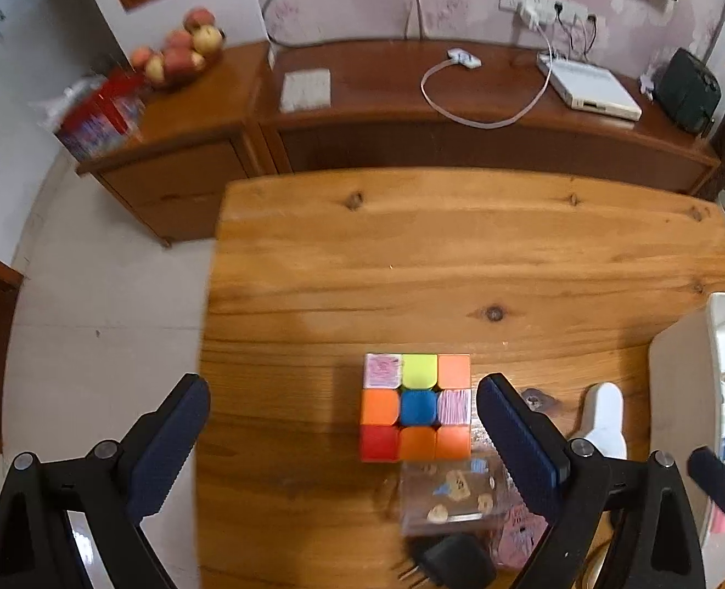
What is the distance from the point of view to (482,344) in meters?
0.218

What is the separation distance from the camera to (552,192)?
0.860ft

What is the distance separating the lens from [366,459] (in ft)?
0.480

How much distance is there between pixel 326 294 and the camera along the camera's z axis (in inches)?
9.23

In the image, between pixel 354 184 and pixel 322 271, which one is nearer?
pixel 322 271

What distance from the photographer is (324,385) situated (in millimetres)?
212

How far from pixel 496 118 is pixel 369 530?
33.19 inches

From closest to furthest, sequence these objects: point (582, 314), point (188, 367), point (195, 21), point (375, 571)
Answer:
point (375, 571) < point (582, 314) < point (195, 21) < point (188, 367)

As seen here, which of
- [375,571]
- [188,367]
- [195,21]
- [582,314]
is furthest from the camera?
[188,367]

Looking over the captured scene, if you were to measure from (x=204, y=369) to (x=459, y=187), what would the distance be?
24.4 centimetres

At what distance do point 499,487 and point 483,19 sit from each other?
3.839 feet

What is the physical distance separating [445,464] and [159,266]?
1120mm

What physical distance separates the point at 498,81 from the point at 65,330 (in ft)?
5.578

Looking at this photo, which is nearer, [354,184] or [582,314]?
[582,314]

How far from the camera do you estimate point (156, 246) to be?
40.20 inches

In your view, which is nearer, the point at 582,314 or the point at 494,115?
the point at 582,314

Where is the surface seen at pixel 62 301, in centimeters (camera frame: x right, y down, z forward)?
(-120.7, 4.1, 96.8)

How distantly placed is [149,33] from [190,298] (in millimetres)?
833

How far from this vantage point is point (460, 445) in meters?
0.147

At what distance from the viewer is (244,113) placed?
572mm

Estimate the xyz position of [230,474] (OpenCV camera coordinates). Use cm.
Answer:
(-8.5, 12.1, 19.0)

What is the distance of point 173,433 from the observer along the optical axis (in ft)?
0.255

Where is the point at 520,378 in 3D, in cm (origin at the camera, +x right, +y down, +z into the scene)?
(10.9, 5.7, 20.9)
